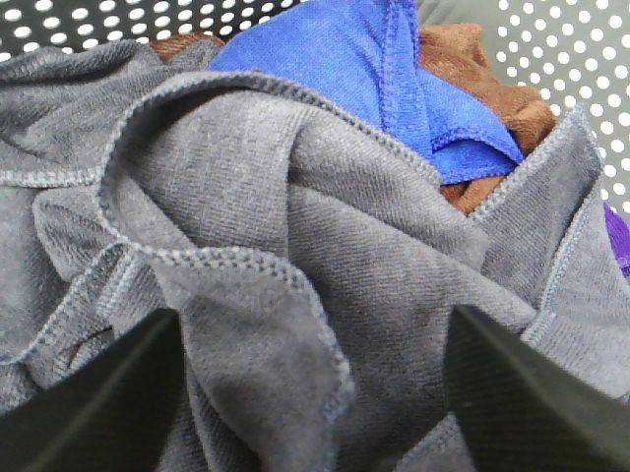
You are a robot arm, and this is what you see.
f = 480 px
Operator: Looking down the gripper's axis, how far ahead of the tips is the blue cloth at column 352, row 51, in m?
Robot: Close to 0.113 m.
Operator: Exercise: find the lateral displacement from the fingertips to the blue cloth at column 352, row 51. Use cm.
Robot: Looks like 1.8 cm to the right.
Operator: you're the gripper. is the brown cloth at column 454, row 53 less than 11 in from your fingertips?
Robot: yes
